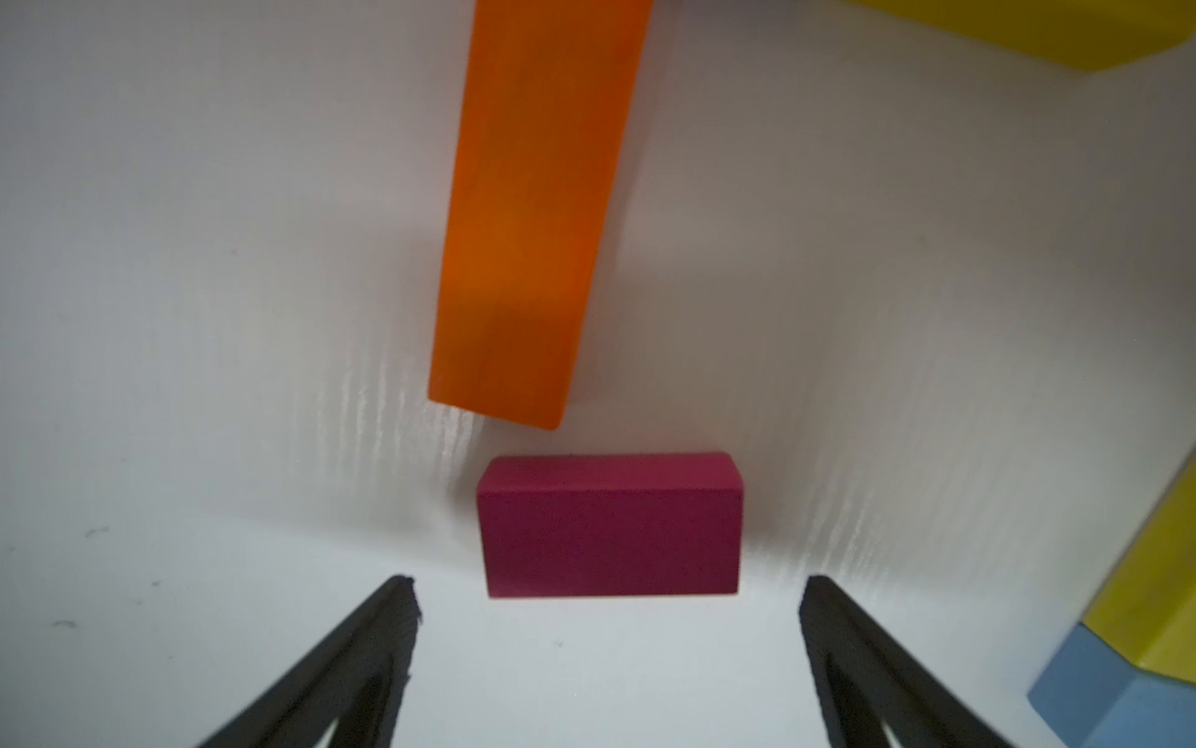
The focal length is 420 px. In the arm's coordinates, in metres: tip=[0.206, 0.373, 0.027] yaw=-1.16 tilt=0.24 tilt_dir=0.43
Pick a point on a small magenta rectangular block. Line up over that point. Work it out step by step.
Small magenta rectangular block: at (608, 524)
Where the gripper would land: (605, 592)
Error right in the picture: about 0.000 m
Error up in the picture: about 0.016 m
Picture right, in the arm's axes = (cos(yaw), sin(yaw)) = (cos(-1.16), sin(-1.16)) = (0.399, -0.917)
Picture up, in the arm's axes = (-sin(yaw), cos(yaw)) = (0.917, 0.399)
Move = error right * picture right + error up * picture up = 0.000 * (0.399, -0.917) + 0.016 * (0.917, 0.399) = (0.015, 0.006) m
New position = tip + move = (0.206, 0.373) + (0.015, 0.006) = (0.221, 0.379) m
Length of the move = sqrt(0.015^2 + 0.006^2) = 0.016 m
Lined up to begin with (within 0.02 m)? 0.016 < 0.02, so yes
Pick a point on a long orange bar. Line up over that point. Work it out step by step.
Long orange bar: at (529, 214)
Where the gripper would land: (605, 592)
Error right in the picture: about -0.015 m
Error up in the picture: about 0.079 m
Picture right, in the arm's axes = (cos(yaw), sin(yaw)) = (cos(-1.16), sin(-1.16)) = (0.399, -0.917)
Picture up, in the arm's axes = (-sin(yaw), cos(yaw)) = (0.917, 0.399)
Move = error right * picture right + error up * picture up = -0.015 * (0.399, -0.917) + 0.079 * (0.917, 0.399) = (0.066, 0.045) m
New position = tip + move = (0.206, 0.373) + (0.066, 0.045) = (0.272, 0.418) m
Length of the move = sqrt(0.066^2 + 0.045^2) = 0.080 m
Lined up to begin with (within 0.02 m)? 0.080 >= 0.02, so no
